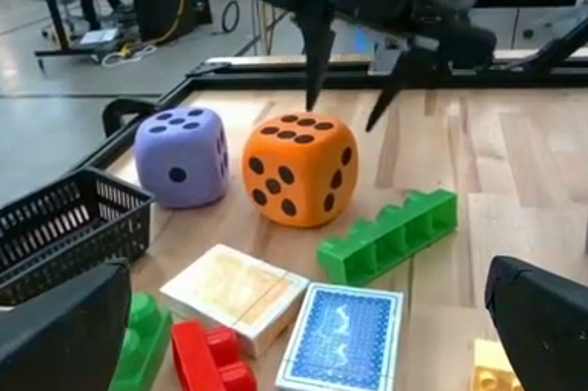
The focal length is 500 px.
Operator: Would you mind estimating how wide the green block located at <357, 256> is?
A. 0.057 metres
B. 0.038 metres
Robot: B. 0.038 metres
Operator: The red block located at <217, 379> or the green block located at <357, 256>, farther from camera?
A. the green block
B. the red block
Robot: A. the green block
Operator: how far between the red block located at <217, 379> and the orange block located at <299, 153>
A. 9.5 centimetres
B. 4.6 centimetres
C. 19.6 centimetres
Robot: C. 19.6 centimetres
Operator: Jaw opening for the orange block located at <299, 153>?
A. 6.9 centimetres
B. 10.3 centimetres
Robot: B. 10.3 centimetres
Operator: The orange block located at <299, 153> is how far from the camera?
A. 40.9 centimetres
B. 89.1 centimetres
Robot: A. 40.9 centimetres
